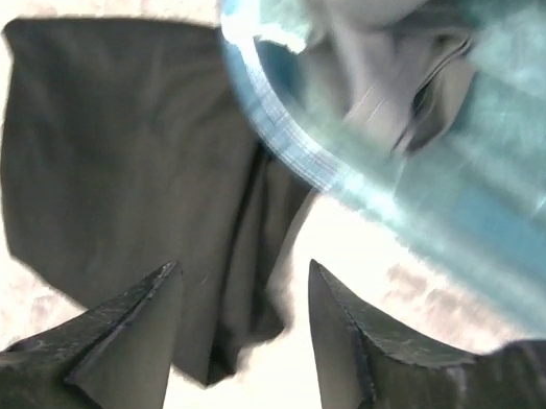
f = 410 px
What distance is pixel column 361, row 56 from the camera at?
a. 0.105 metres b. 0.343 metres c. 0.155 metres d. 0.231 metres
c.
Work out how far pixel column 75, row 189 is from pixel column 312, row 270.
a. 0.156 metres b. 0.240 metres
b.
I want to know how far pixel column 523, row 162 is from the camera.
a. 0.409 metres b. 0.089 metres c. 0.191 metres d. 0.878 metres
c.
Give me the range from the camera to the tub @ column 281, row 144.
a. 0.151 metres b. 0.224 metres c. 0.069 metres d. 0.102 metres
a.
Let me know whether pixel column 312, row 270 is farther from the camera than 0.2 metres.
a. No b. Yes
a.
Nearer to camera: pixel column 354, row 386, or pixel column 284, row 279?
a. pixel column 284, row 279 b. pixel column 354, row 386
b.
